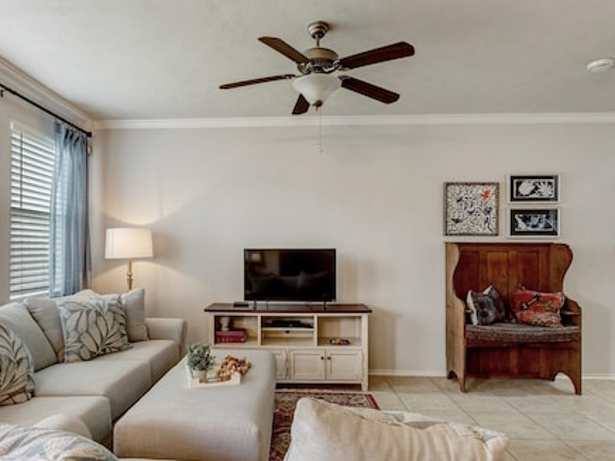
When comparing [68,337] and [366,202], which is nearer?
[68,337]

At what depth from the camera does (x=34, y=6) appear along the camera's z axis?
6.63ft

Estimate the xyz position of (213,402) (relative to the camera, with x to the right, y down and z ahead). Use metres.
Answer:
(-0.46, 0.84, 1.94)

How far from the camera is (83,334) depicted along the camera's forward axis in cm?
264

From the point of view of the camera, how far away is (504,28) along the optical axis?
2504mm

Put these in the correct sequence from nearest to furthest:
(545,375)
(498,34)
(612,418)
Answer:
(498,34) < (612,418) < (545,375)

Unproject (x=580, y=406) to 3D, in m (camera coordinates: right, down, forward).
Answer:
(2.13, 1.39, 3.42)

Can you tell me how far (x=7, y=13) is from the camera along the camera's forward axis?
6.79ft

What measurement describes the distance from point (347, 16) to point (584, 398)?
3566mm

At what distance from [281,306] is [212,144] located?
1747mm

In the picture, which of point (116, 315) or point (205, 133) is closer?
point (116, 315)

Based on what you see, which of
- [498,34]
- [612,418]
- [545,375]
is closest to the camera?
[498,34]

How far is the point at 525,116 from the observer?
13.6 feet

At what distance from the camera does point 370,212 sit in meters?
4.08

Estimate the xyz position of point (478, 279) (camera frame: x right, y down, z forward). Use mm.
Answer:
(1591, 470, 4026)

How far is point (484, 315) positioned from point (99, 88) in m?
3.72

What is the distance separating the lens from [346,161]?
4088 mm

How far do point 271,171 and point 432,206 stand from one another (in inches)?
63.2

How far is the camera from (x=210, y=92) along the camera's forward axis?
10.8 feet

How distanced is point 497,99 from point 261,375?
304cm

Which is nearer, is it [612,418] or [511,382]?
[612,418]

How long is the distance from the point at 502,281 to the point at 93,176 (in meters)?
4.13

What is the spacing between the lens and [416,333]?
4045 millimetres
